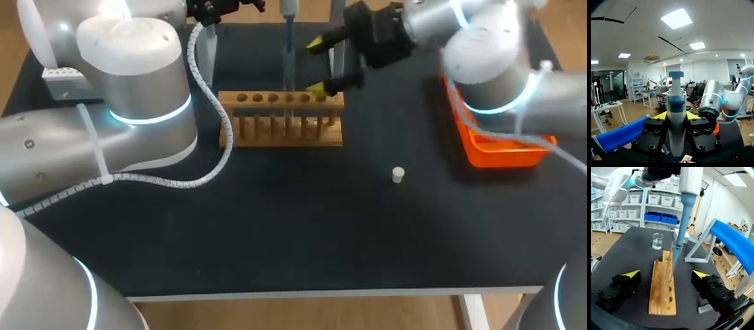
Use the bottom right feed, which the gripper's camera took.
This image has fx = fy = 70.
(1) What's the difference between how far the point at <709, 245> is and how far the point at <625, 259> is from the camera?
Solution: The gap is 88.9 inches.
(2) Give the depth of the pipette at <687, 204> relative to the camera.
Solution: The camera is 3.1 inches from the pipette at <687, 204>.
(3) Which lies at a shorter distance from the camera: the test tube at <668, 266> or the point at <647, 223>?
Solution: The test tube at <668, 266>, it seems.
(4) How far away from the viewer does the point at <648, 267> sit?
Solution: 12.2 inches from the camera.
